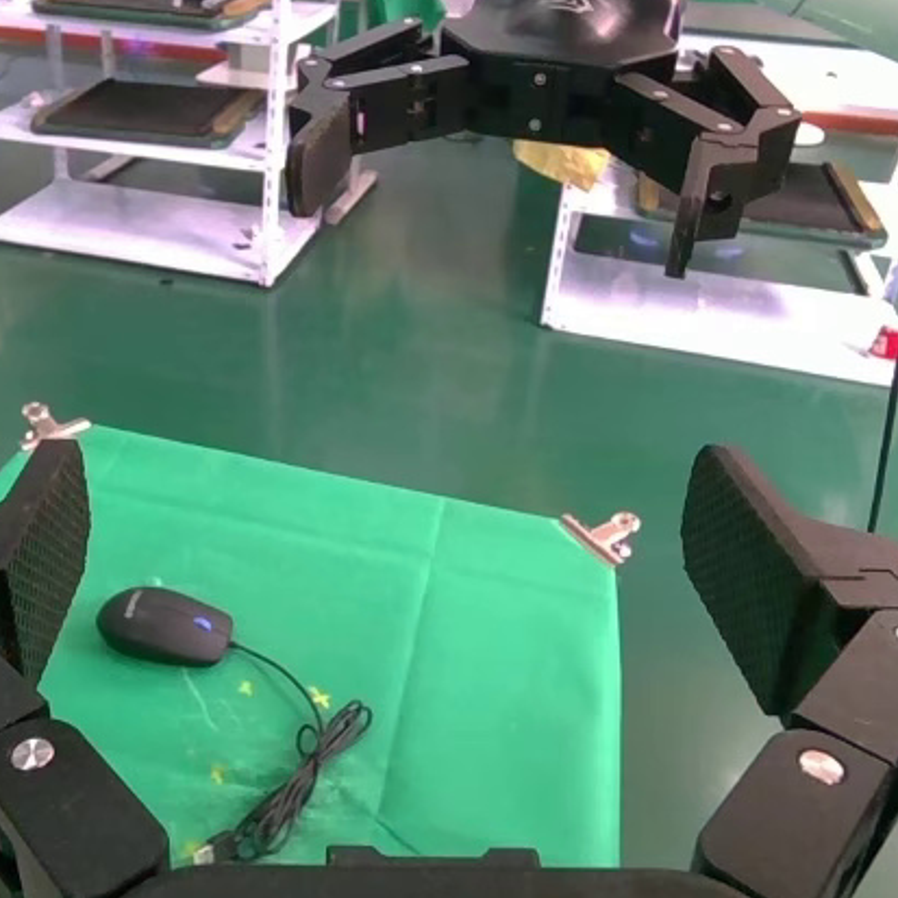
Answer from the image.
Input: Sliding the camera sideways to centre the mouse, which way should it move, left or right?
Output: left
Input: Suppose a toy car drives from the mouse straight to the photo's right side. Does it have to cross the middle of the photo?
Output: yes
